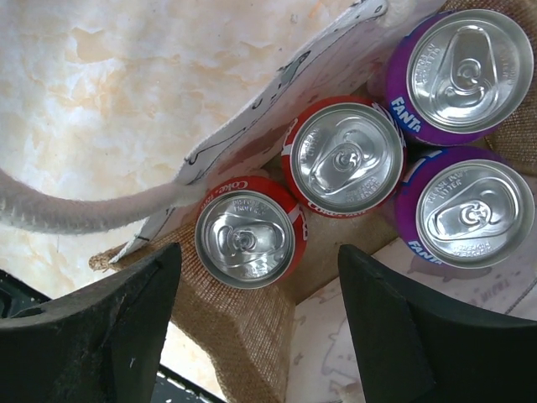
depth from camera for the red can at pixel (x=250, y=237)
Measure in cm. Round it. 17 cm or so.
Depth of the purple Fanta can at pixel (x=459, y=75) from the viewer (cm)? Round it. 15 cm, roughly.
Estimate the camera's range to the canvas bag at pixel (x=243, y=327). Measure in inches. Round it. Close to 7 in.
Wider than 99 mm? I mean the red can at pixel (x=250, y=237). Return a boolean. False
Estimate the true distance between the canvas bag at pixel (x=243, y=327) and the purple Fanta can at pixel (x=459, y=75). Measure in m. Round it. Approximately 0.16 m.
